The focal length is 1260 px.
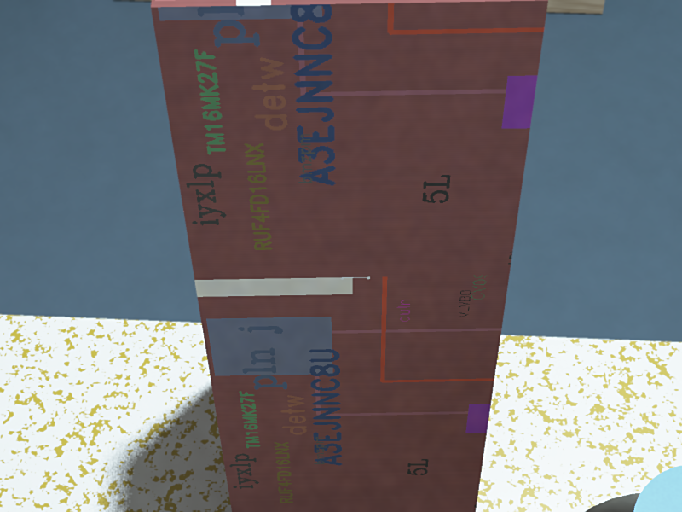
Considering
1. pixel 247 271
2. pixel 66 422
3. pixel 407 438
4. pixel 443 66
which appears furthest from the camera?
pixel 66 422

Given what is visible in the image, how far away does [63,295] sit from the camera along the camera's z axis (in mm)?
1648

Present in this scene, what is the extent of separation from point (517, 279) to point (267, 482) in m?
1.337

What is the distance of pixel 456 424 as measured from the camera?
32.2 cm

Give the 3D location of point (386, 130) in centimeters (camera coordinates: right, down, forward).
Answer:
(0.9, -2.4, 24.2)

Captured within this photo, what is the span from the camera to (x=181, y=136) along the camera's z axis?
0.797 feet

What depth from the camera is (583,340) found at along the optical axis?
1.389 feet

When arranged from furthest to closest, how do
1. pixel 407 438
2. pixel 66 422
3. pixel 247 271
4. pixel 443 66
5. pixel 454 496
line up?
pixel 66 422 > pixel 454 496 > pixel 407 438 > pixel 247 271 > pixel 443 66

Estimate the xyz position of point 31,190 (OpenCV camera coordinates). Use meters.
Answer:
(-0.436, -0.092, 1.771)

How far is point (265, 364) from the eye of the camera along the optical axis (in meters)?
0.301

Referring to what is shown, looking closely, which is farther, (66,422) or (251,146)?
(66,422)

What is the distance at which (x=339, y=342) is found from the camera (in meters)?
0.295

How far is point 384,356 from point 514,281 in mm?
1373

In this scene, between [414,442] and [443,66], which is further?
[414,442]

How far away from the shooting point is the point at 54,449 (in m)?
0.399

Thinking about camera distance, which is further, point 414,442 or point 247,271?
point 414,442

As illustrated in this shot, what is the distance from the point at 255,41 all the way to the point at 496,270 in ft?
0.267

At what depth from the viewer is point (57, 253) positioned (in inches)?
66.76

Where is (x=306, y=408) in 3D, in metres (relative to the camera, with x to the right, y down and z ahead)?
(-0.009, 0.038, 0.316)

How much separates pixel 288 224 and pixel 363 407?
71 millimetres

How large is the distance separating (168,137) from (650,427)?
1.494 m

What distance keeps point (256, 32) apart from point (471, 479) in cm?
16.5

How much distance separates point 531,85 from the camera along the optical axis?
9.21 inches
